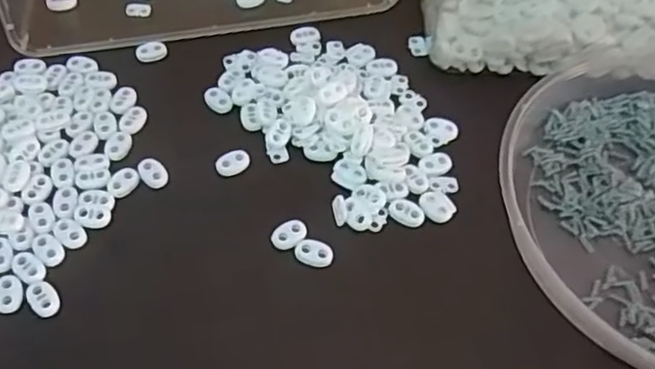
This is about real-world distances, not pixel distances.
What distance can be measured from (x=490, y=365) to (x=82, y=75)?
0.332 metres

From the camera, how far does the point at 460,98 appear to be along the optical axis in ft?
1.522

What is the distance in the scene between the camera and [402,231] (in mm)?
398

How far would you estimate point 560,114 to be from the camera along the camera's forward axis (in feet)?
1.499

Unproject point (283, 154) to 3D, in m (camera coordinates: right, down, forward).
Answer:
(-0.030, -0.020, 0.417)

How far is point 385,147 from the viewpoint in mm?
417

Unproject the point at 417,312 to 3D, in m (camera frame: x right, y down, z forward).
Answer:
(0.054, 0.079, 0.392)

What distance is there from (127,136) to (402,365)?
23.0 cm

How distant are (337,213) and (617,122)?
0.699 ft

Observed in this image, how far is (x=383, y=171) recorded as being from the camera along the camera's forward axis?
1.339 feet

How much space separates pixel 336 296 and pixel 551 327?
0.123 metres

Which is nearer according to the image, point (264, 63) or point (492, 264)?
point (492, 264)

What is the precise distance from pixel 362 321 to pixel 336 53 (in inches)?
7.94

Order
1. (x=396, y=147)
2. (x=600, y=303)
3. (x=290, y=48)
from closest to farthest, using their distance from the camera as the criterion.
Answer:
(x=600, y=303)
(x=396, y=147)
(x=290, y=48)

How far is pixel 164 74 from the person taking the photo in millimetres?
445

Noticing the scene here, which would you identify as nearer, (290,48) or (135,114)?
(135,114)

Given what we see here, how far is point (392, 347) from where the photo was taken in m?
0.388

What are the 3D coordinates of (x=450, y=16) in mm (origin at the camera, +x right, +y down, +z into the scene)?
(87, -121, 470)

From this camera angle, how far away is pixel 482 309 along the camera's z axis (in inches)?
15.13

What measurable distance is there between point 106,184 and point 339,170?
0.151 metres

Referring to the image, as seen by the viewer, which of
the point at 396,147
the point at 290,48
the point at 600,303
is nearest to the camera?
the point at 600,303

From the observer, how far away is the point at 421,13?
0.508 m

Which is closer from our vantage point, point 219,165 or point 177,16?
point 219,165
